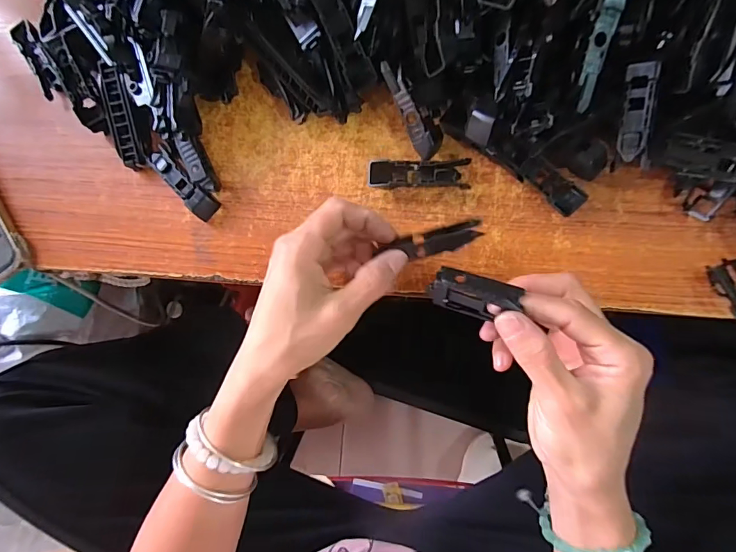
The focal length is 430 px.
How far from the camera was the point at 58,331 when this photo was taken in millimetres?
509

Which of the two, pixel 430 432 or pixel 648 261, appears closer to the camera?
pixel 648 261

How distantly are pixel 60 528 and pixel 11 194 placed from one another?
0.881 feet

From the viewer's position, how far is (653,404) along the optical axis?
0.38 meters

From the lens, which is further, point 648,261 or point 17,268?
point 17,268

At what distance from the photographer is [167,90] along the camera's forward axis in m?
0.28

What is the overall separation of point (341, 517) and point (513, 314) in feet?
1.16

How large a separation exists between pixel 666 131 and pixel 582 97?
0.06 m

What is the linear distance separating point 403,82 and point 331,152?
7.1 centimetres

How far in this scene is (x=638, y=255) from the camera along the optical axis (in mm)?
289

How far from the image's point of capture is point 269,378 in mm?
241

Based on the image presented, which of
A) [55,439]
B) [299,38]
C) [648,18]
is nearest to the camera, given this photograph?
[648,18]

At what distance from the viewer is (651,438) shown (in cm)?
37.9

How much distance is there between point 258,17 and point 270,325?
7.85 inches

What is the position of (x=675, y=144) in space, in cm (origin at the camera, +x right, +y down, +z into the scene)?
(18.0, -7.7, 26.3)

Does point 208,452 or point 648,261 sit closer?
point 208,452

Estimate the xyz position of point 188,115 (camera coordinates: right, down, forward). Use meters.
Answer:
(-0.126, -0.113, 0.293)

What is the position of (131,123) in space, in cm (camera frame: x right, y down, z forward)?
(-17.7, -11.4, 31.0)

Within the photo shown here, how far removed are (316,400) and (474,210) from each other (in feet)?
0.99

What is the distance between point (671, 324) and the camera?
0.38 metres

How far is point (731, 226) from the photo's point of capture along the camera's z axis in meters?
0.28

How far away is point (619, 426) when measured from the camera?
0.722ft

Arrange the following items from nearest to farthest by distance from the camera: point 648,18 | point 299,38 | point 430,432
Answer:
point 648,18 < point 299,38 < point 430,432
